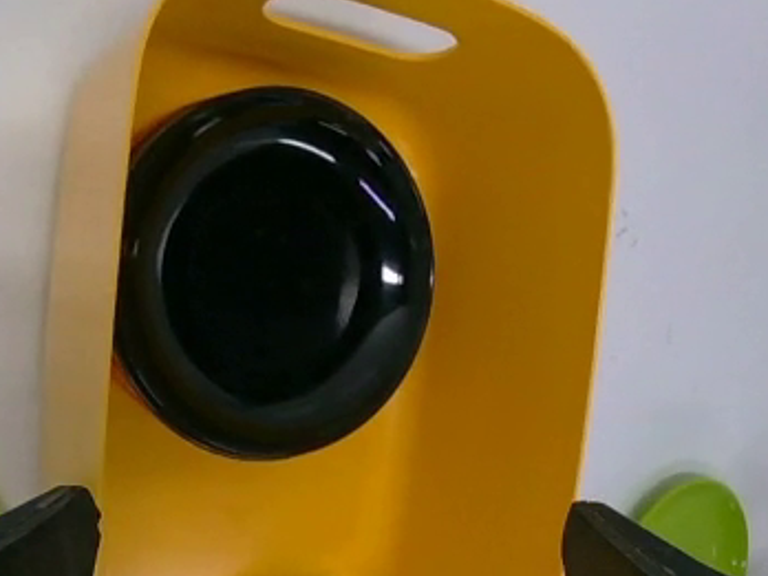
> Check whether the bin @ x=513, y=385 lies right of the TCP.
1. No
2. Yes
2.
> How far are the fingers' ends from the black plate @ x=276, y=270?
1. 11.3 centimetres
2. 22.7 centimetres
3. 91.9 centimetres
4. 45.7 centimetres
2.
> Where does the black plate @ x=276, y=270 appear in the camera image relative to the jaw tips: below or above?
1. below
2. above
2.
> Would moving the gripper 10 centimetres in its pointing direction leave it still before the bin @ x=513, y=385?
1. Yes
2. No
1.
